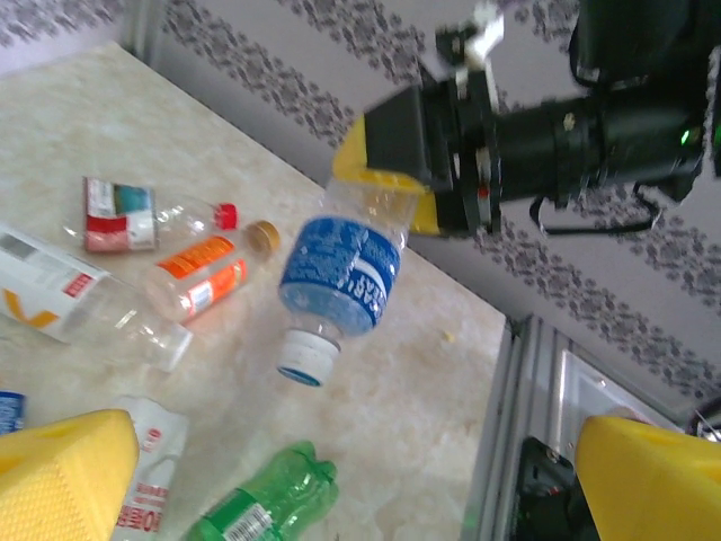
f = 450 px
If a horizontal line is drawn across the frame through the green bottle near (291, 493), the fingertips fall above it.
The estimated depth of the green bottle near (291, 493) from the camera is 0.338 m.
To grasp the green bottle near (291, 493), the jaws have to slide left.
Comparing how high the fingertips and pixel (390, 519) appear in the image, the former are higher.
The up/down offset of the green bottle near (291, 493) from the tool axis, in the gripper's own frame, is 0.227 m down.
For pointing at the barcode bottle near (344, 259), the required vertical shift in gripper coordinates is down.
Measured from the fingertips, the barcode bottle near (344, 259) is 0.154 m away.
